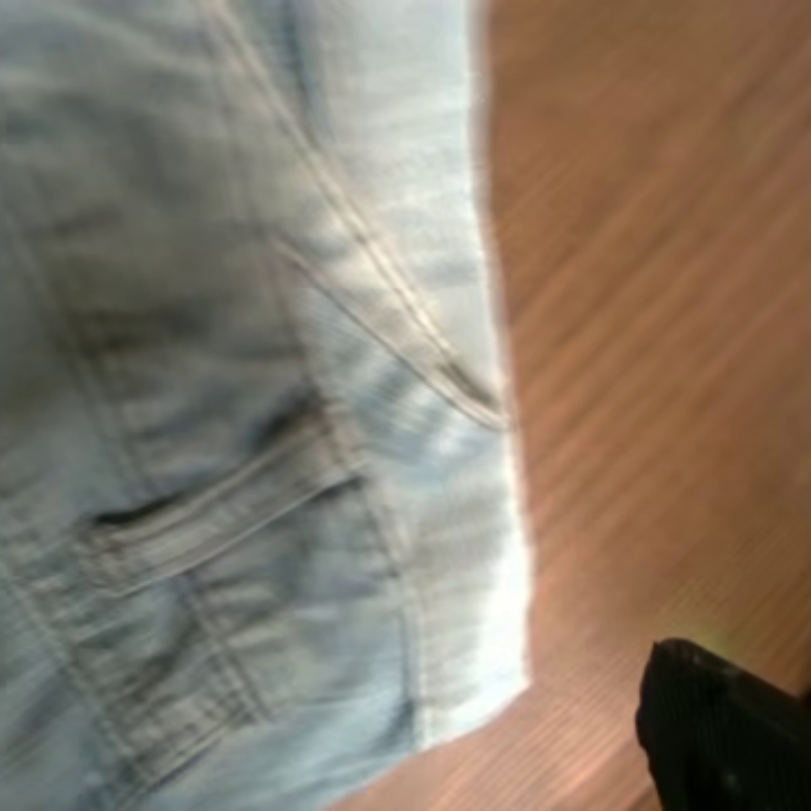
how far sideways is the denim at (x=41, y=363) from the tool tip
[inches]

Left by 2 in

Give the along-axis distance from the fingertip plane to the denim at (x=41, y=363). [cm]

8 cm

